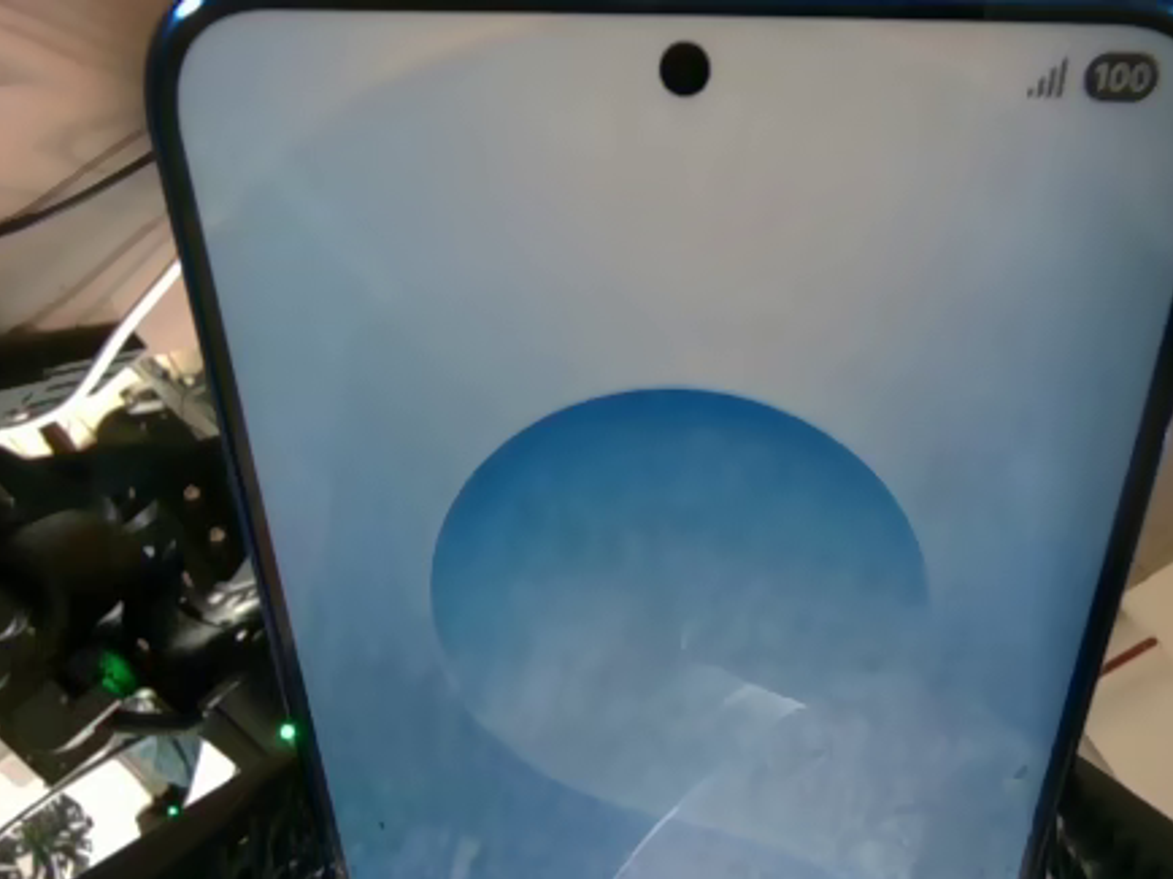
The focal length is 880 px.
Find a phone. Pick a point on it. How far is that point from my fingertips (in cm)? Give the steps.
Where the fingertips would meet: at (678, 799), depth ≈ 9.5 cm
Phone: at (695, 288), depth ≈ 6.8 cm
Forward = object depth - fingertip depth = 6.8 - 9.5 = -2.7 cm
Right of the fingertips ≈ 0.2 cm
Down from the fingertips ≈ -4.9 cm
Straight-line distance = sqrt(forward^2 + right^2 + down^2) = sqrt((-2.7)^2 + 0.2^2 + (-4.9)^2) = 5.6 cm
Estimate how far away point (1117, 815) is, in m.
0.076
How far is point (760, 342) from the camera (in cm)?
6.9
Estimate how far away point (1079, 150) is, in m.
0.062
